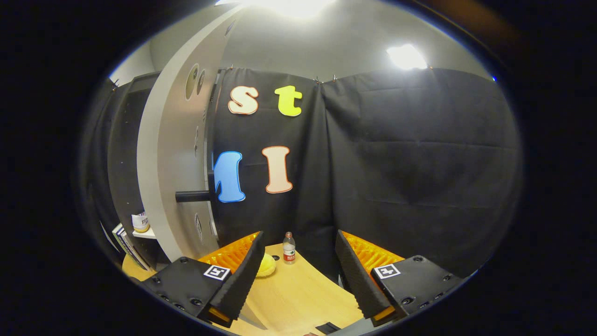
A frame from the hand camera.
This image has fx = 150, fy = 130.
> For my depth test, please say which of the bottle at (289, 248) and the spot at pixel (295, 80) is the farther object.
The spot at pixel (295, 80) sits farther back.
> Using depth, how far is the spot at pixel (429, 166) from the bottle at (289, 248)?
Roughly 100 cm.
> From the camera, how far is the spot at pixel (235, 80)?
90 cm, roughly.
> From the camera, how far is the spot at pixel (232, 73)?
Approximately 87 cm.
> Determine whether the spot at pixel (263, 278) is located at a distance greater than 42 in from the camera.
No
